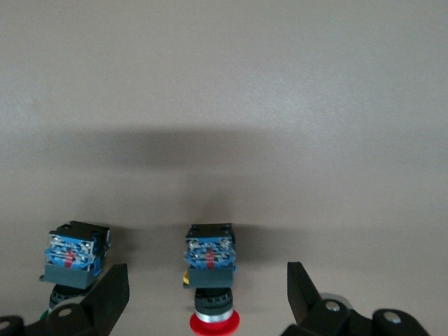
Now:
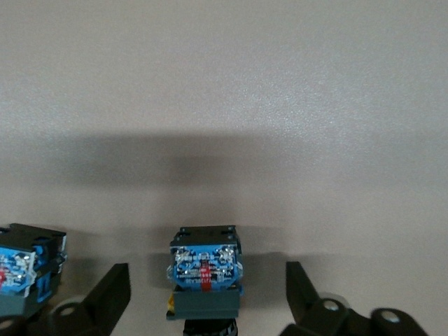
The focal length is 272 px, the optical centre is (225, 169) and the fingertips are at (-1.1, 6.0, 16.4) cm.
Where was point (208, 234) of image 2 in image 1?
[212, 229]
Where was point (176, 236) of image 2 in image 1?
[189, 231]
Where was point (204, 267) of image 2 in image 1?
[209, 253]
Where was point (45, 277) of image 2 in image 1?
[98, 259]
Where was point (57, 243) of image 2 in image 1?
[104, 235]
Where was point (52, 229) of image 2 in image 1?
[101, 225]
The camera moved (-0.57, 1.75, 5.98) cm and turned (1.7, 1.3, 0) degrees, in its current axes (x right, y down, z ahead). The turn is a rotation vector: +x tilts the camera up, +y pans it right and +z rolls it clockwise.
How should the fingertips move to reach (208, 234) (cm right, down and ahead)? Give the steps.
Match in image 1: (212, 229)
Lens distortion: small
Corrected for the turn = (212, 229) rotated by (-1.7, -1.3, 0) degrees = (206, 238)
Disparity in y = 238 - 234 = 4 px, too small to triangulate
Estimated depth ~ 14.9 cm
Right of the camera = (x - centre x) * depth / focal length = (208 - 225) * 14.9 / 272 = -0.9 cm
Down from the camera = (y - centre y) * depth / focal length = (234 - 169) * 14.9 / 272 = 3.6 cm
Offset = (right, down, depth) - fingertips = (-0.9, 3.6, 14.9) - (-1.1, 6.0, 16.4) = (0.2, -2.4, -1.5) cm
Would closing now pinch that exact spot? no
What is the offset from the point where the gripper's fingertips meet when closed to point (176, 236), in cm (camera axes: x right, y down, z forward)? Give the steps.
Match in image 1: (189, 231)
Lens distortion: small
Corrected for the turn = (189, 231) rotated by (-1.7, -1.3, 0) degrees = (182, 240)
Disparity in x = 182 - 176 = 6 px, too small to triangulate
Estimated depth ~ 14.7 cm
Right of the camera = (x - centre x) * depth / focal length = (176 - 225) * 14.7 / 272 = -2.6 cm
Down from the camera = (y - centre y) * depth / focal length = (236 - 169) * 14.7 / 272 = 3.6 cm
Offset = (right, down, depth) - fingertips = (-2.6, 3.6, 14.7) - (-1.1, 6.0, 16.4) = (-1.5, -2.4, -1.7) cm
Would closing now pinch that exact spot? no
